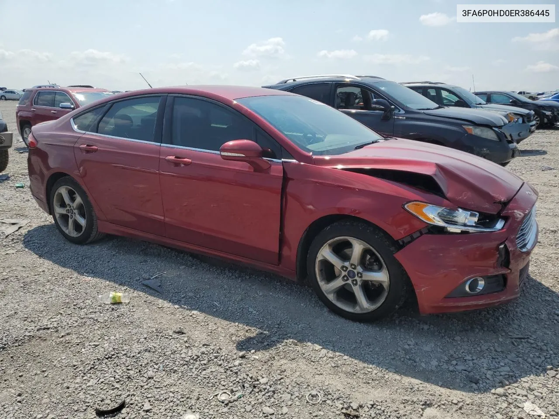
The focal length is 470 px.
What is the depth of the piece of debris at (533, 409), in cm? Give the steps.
Endpoints: (523, 404), (545, 417)
True size ≈ 13.1 cm
Apparent size = sqrt((545 - 523)^2 + (417 - 404)^2) = 26 px
Depth = focal length * true size / apparent size = 470 * 13.1 / 26 = 236.8 cm
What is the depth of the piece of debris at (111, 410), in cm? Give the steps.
Endpoints: (95, 411), (125, 403)
True size ≈ 16.4 cm
Apparent size = sqrt((125 - 95)^2 + (411 - 403)^2) = 31 px
Depth = focal length * true size / apparent size = 470 * 16.4 / 31 = 248.6 cm
